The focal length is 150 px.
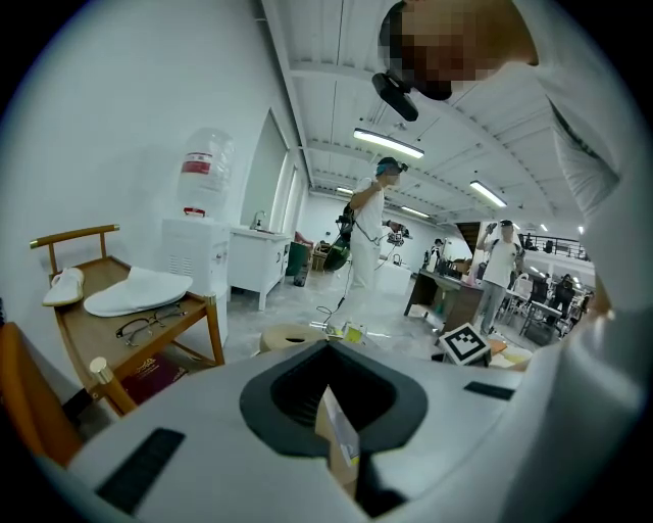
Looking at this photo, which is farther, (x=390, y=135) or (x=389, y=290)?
(x=389, y=290)

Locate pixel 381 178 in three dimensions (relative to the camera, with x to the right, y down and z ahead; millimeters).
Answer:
(524, -806, 1301)

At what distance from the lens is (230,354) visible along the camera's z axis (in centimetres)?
86.0

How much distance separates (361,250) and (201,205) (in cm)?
118.0

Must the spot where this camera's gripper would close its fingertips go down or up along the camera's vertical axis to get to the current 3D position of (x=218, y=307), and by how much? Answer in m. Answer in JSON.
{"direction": "down", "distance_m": 0.236}

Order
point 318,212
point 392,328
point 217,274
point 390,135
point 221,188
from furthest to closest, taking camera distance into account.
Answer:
point 318,212, point 390,135, point 392,328, point 217,274, point 221,188

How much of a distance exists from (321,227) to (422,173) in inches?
129.58

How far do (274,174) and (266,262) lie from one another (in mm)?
2140

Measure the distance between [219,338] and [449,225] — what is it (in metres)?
6.510

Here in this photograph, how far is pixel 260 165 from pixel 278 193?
1.130 m

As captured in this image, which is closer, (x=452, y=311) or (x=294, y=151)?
(x=452, y=311)

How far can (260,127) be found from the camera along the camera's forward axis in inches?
53.98

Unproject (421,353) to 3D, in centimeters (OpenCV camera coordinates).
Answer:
(94.0, 88.6, 123.1)

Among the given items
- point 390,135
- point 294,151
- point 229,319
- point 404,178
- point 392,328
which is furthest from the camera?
point 404,178

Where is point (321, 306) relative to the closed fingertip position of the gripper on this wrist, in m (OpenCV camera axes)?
(-0.057, 0.515, 1.847)

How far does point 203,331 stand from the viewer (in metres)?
0.694

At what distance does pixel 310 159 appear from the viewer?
3.763 m

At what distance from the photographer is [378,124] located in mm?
2008

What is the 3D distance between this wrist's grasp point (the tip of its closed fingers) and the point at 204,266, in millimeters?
783

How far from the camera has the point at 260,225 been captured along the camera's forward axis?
6.693 feet

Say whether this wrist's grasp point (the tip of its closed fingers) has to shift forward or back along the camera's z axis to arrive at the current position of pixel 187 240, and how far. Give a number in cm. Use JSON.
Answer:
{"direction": "forward", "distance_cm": 46.5}

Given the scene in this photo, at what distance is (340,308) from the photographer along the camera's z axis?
1392mm

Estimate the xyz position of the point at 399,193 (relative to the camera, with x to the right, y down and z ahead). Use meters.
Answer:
(2.411, -2.285, 4.499)

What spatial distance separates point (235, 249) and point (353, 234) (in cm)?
117.2

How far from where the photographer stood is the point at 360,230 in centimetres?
133.2

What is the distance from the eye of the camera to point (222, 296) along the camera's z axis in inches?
35.49

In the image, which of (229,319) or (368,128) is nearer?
(229,319)
